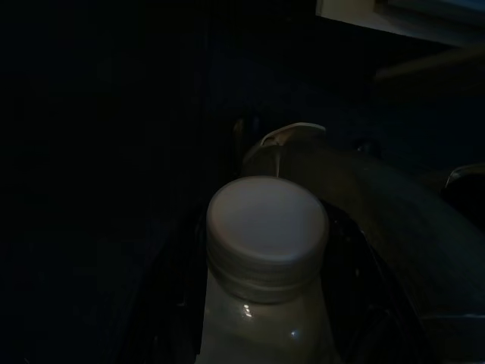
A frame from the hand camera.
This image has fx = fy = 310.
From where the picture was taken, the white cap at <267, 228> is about 8.4 centimeters away.
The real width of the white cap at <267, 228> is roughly 3.2 centimeters.
